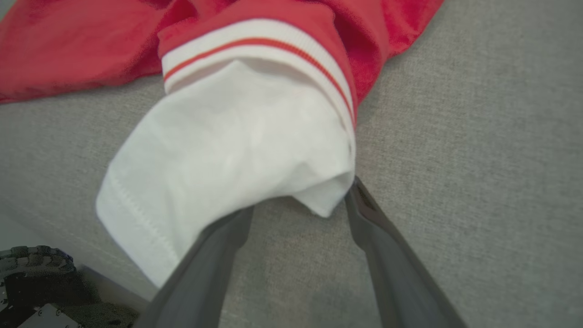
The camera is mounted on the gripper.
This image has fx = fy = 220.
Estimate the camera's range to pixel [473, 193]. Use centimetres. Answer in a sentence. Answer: From where the picture was taken, pixel [473, 193] is about 9.5 cm away.
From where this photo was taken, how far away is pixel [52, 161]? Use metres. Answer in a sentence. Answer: From the lens, pixel [52, 161] is about 0.129 m away.
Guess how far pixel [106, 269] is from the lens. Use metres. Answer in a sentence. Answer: In this image, the depth of pixel [106, 269] is roughly 0.118 m.
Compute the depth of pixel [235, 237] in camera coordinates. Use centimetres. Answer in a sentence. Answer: The camera is separated from pixel [235, 237] by 7.5 cm.
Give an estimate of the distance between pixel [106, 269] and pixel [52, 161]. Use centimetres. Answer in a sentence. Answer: Taking depth into account, pixel [106, 269] and pixel [52, 161] are 7.4 cm apart.
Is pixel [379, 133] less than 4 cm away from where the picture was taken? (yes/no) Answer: no
